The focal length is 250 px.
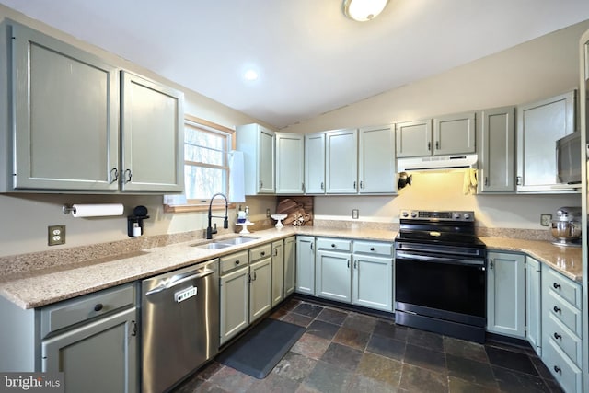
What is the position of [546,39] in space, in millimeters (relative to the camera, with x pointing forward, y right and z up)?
(2535, 2558, 1599)

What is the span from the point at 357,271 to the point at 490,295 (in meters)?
1.21

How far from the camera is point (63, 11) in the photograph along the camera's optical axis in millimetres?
1500

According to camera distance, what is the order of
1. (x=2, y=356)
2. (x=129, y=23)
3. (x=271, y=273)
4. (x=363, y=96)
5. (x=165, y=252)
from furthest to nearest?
(x=363, y=96)
(x=271, y=273)
(x=165, y=252)
(x=129, y=23)
(x=2, y=356)

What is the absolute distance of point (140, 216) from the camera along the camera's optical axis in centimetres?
201

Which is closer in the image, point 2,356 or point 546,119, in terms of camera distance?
point 2,356

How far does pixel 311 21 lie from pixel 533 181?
2.42 m

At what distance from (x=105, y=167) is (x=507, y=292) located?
331cm

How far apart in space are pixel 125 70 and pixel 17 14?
579mm

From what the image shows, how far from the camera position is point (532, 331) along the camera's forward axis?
6.75ft

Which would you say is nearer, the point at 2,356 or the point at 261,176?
the point at 2,356

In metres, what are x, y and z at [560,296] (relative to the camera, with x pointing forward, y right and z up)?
(1.66, 1.78, -0.67)

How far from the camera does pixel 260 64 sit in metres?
2.35

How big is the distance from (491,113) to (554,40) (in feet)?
3.18

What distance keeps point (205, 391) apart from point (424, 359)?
5.57 ft

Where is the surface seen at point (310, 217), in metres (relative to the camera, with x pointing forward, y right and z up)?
(3.77, 0.24, -0.32)

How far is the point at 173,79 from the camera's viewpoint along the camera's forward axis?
2338 millimetres

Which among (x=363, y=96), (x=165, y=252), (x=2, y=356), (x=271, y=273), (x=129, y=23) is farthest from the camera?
(x=363, y=96)

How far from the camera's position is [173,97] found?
199 centimetres

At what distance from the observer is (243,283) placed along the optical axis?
7.47ft

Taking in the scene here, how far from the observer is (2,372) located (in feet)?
4.05

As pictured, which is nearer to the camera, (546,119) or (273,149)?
(546,119)

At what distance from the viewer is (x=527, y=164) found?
2.32 meters
